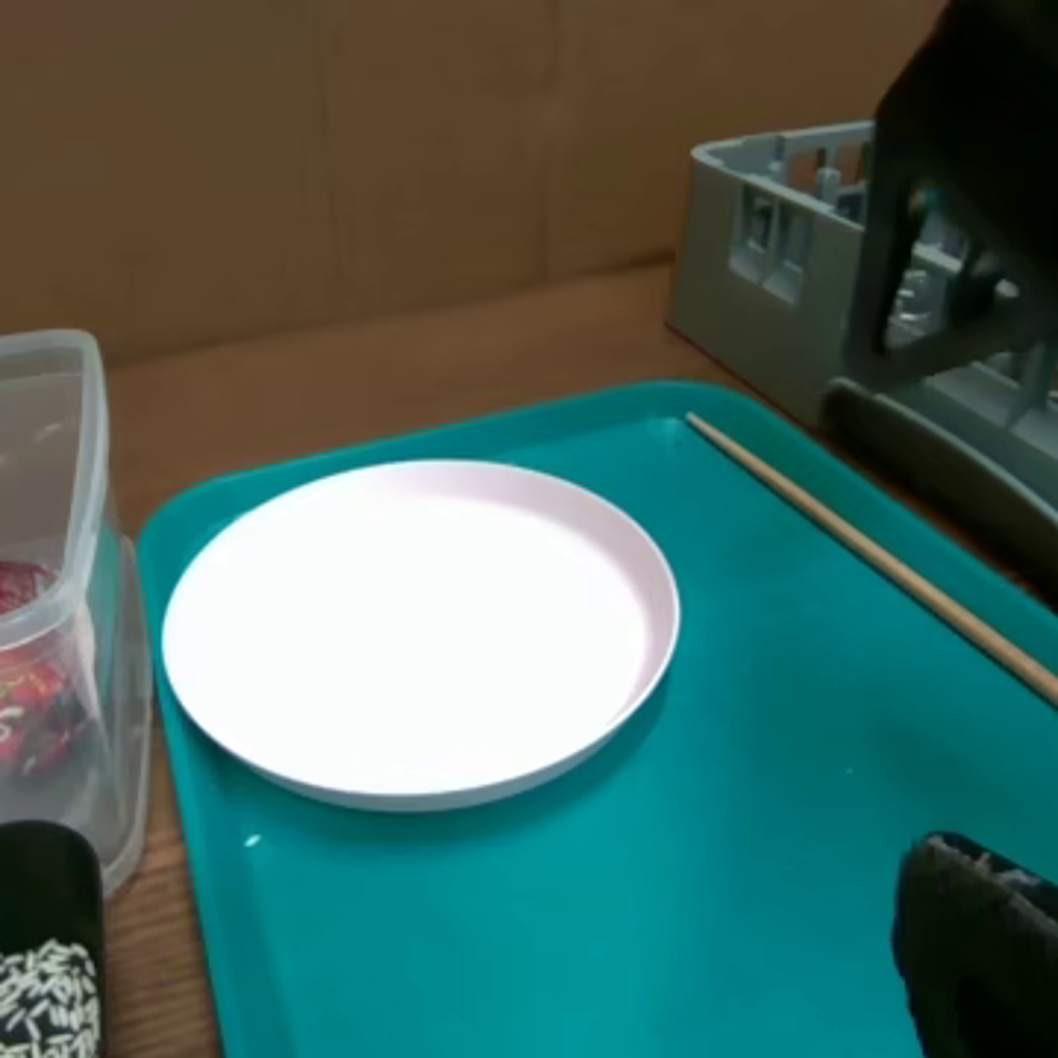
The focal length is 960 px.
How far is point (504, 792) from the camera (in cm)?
28.9
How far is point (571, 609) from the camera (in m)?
0.366
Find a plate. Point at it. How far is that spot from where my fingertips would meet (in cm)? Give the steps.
Where the fingertips would meet: at (434, 870), depth ≈ 9.5 cm
Plate: at (424, 615), depth ≈ 36.9 cm
Ahead = object depth - fingertip depth = 36.9 - 9.5 = 27.4 cm
Right of the fingertips ≈ -0.6 cm
Down from the fingertips ≈ -0.2 cm
Distance = √(ahead² + right² + down²) = √(27.4² + (-0.6)² + (-0.2)²) = 27.4 cm
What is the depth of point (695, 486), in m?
0.440
